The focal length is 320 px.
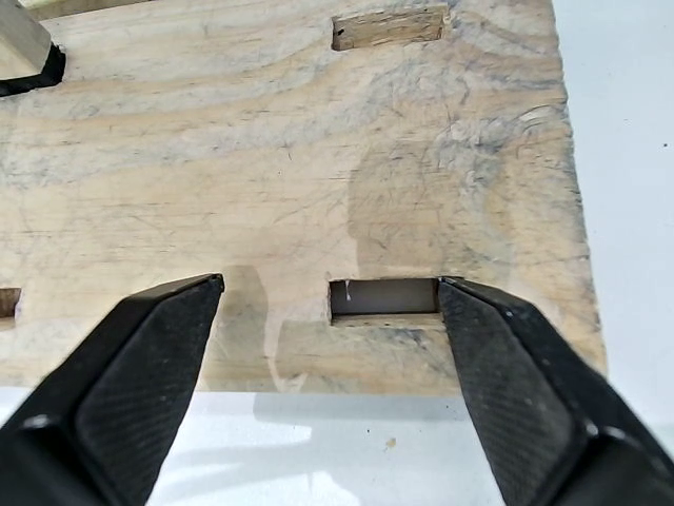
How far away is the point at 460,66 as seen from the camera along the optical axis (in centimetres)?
12.3

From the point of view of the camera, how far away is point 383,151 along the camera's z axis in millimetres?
121

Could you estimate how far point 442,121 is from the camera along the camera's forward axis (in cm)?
12.0

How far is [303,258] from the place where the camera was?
116 mm

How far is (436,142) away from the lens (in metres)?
0.119

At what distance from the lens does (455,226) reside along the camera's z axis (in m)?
0.112
